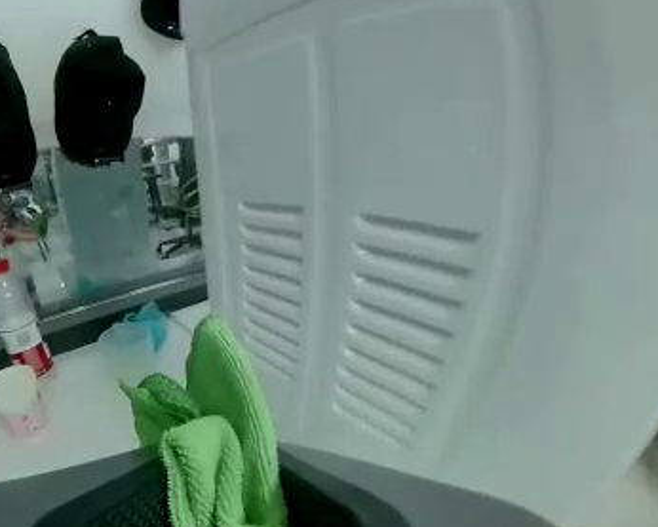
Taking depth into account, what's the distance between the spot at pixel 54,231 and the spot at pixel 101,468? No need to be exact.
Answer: 0.67 meters
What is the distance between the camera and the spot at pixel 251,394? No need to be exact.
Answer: 0.09 meters
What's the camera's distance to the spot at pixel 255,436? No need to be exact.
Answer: 0.08 meters
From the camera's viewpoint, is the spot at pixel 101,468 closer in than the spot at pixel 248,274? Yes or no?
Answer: yes
